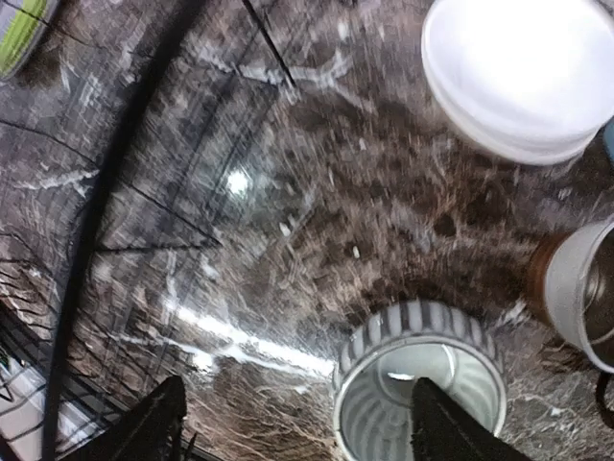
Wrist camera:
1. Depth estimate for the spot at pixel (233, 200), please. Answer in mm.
~245 mm
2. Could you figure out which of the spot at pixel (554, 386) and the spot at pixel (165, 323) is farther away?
The spot at pixel (165, 323)
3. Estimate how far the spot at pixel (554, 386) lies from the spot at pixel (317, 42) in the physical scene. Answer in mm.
~319 mm
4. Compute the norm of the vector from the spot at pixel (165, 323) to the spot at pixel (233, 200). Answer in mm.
~122 mm
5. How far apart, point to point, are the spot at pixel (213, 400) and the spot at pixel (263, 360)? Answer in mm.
~64 mm
